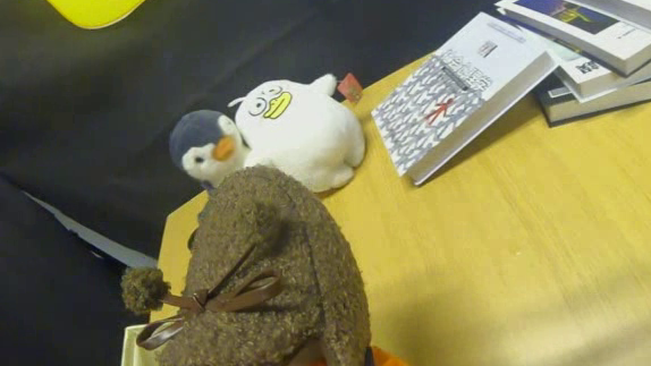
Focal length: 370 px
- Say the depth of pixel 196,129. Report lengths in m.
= 0.472
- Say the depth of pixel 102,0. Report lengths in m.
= 0.584
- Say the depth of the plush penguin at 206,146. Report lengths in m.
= 0.473
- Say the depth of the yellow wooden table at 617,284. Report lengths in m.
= 0.251
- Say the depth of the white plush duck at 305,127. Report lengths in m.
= 0.499
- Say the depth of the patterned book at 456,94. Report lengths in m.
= 0.437
